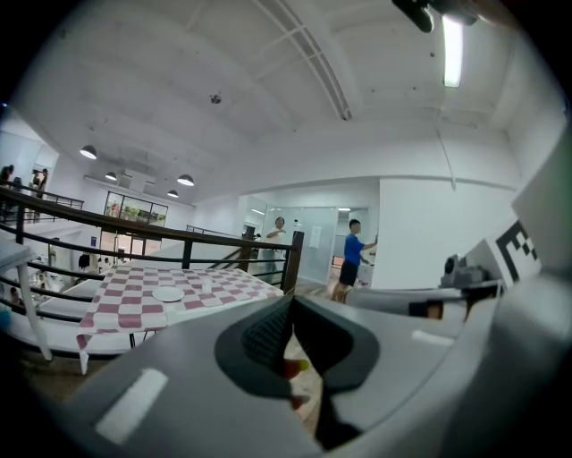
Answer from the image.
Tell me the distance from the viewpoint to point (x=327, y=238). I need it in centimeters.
380.4 cm

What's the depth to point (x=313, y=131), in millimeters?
2335 mm

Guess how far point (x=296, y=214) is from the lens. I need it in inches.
176.9 in

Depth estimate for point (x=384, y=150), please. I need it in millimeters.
1554 mm

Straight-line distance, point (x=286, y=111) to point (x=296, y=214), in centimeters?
297.0 cm

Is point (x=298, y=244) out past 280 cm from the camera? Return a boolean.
false

